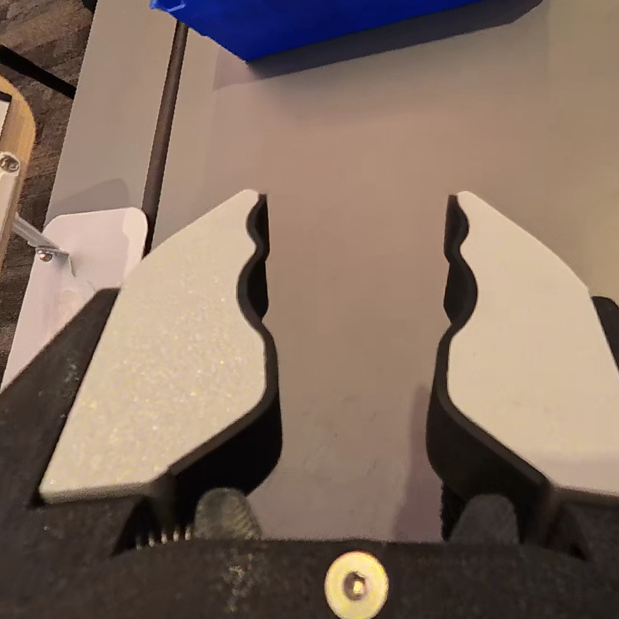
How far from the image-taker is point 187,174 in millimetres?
494

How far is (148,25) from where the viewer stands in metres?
0.570

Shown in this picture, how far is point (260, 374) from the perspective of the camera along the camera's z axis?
0.262 ft

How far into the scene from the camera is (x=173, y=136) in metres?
0.513

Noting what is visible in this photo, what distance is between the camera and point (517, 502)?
0.223 ft

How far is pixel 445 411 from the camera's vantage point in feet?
0.239

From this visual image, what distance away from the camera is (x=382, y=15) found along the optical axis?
0.378 metres

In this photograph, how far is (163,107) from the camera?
1.738 ft

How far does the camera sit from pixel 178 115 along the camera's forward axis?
1.691ft
